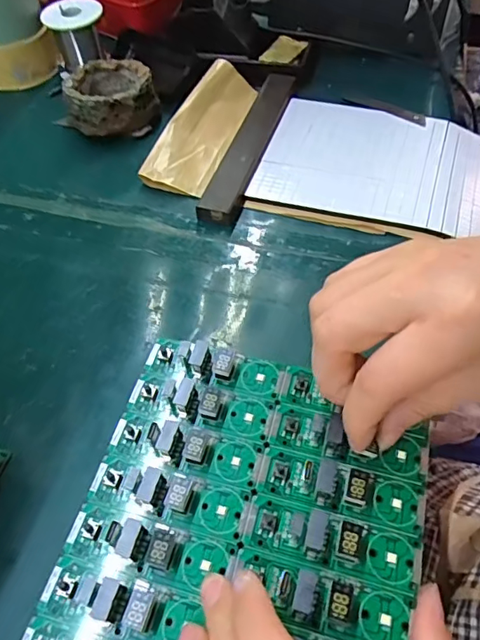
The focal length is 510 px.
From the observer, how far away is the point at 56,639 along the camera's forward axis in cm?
18.6

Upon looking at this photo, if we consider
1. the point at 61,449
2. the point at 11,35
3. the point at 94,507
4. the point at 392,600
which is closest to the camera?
the point at 392,600

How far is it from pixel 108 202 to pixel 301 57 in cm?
26.8

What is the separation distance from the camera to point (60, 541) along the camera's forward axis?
29.0cm

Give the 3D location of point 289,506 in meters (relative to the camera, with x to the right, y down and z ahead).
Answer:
(0.021, 0.077, 0.211)

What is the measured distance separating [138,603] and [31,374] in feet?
0.653

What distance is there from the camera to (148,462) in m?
0.224

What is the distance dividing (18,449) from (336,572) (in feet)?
0.702

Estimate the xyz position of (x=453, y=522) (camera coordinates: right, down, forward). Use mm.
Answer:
(154, 145, 366)

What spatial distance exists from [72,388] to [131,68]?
33.6 centimetres

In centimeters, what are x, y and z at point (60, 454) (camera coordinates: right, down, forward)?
(-11.2, 8.3, 31.6)

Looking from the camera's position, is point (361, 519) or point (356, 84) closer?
point (361, 519)

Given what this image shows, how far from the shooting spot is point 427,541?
0.355 m

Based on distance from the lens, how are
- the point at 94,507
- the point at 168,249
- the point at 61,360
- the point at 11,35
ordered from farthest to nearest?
the point at 11,35 → the point at 168,249 → the point at 61,360 → the point at 94,507

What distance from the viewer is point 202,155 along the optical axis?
467mm

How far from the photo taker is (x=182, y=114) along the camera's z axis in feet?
1.542

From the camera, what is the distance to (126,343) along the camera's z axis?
14.27 inches

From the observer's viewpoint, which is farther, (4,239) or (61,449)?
(4,239)

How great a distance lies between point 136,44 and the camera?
1.796ft

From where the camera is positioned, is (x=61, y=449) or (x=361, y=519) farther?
(x=61, y=449)

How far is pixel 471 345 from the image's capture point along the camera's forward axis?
0.574 ft

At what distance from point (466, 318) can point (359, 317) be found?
0.037 m

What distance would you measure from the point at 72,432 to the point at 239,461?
0.486 ft
